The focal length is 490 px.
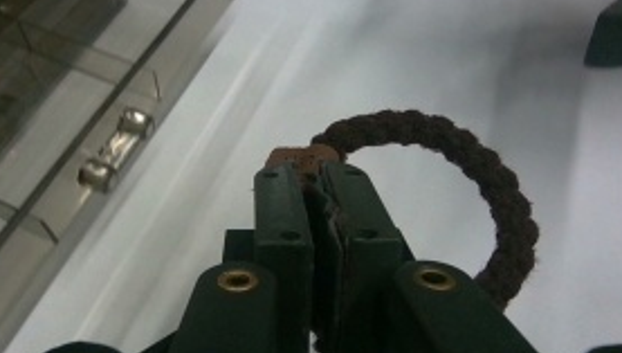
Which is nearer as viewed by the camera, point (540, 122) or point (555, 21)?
point (540, 122)

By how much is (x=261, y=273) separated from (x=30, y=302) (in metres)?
0.153

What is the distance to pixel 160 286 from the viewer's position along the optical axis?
7.35 inches

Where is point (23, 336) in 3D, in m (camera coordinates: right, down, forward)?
(-0.109, 0.061, 0.172)

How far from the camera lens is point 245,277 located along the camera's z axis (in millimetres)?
71

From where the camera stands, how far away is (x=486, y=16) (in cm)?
28.2

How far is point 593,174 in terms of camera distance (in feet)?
0.750

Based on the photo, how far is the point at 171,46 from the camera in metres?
0.189

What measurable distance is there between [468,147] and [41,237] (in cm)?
13.0

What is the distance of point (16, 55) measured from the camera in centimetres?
20.1

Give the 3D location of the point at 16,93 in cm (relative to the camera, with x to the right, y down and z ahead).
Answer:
(-13.3, -3.8, 20.6)

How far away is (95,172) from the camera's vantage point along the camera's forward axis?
0.159m

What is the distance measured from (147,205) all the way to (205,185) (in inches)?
1.06

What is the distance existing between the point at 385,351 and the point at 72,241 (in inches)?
6.31

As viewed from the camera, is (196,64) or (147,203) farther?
(196,64)

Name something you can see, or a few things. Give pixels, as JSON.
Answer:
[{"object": "braided hair tie", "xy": [470, 187]}]

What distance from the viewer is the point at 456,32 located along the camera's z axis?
0.273 metres

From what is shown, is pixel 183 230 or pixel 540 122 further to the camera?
pixel 540 122
